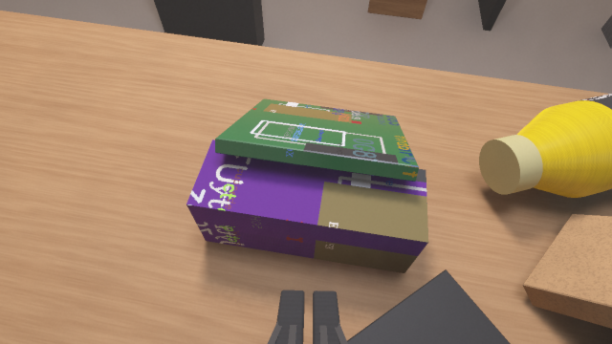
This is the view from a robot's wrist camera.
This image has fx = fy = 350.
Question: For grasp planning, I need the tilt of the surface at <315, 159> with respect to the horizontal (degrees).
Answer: about 57 degrees

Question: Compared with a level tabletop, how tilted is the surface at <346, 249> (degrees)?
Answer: about 90 degrees

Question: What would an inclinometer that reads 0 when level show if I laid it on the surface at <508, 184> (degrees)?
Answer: about 90 degrees

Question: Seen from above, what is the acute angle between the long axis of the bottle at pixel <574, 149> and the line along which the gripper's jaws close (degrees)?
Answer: about 17 degrees

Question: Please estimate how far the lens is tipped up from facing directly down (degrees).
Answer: about 34 degrees

